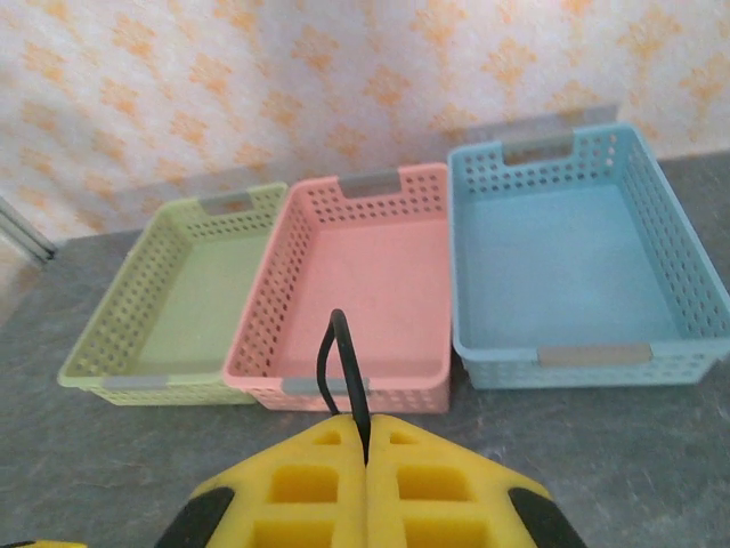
- point (639,280) distance from viewpoint: 45.5 centimetres
- distance from point (528,304) to point (394,444): 42.6 centimetres
- point (394,444) vs point (478,391) nearer: Point (394,444)
- shallower of point (473,360) and point (488,254): Point (473,360)
